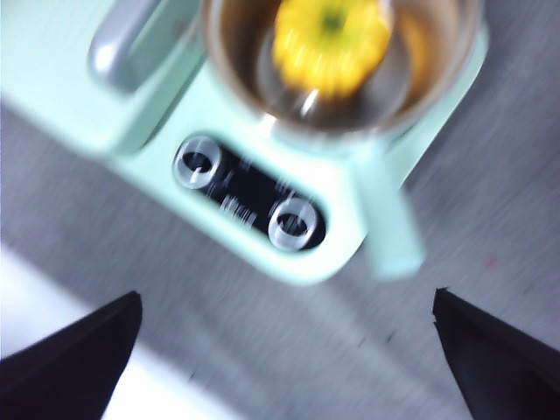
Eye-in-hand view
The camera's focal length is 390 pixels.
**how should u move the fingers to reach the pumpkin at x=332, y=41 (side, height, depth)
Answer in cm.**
2.8 cm right, 8.0 cm up and 17.2 cm forward

